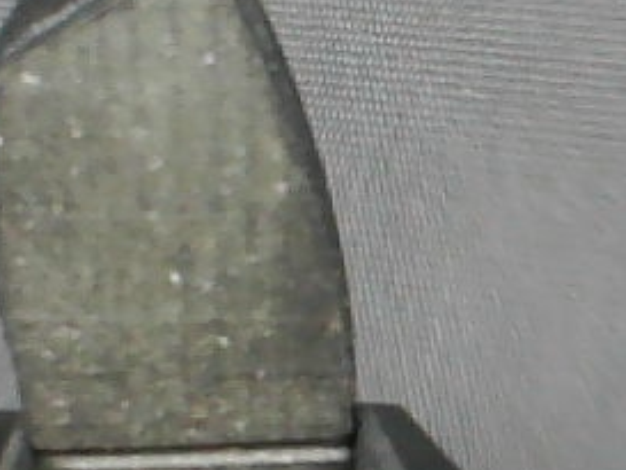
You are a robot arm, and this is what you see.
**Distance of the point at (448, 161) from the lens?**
I'd say 9.4 inches.

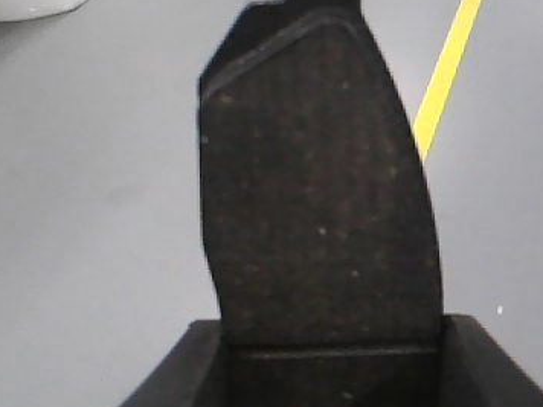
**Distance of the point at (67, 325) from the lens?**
I'd say 57.8 inches.

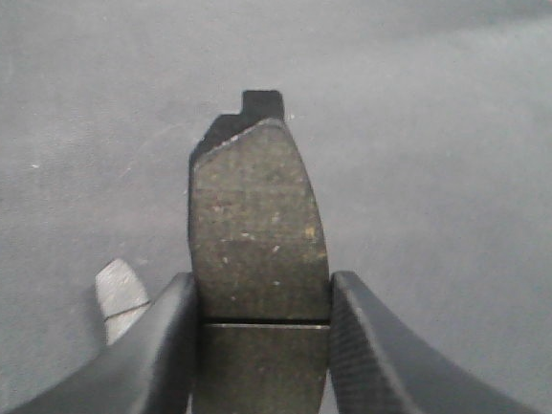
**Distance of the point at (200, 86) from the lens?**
I'd say 22.4 inches.

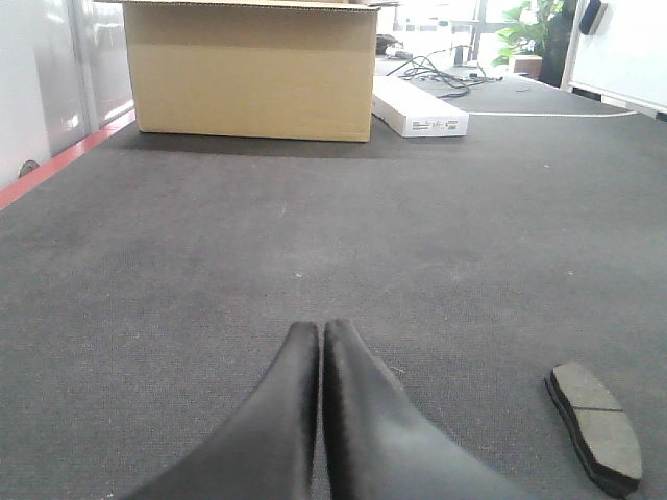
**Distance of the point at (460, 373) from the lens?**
I'd say 14.9 inches.

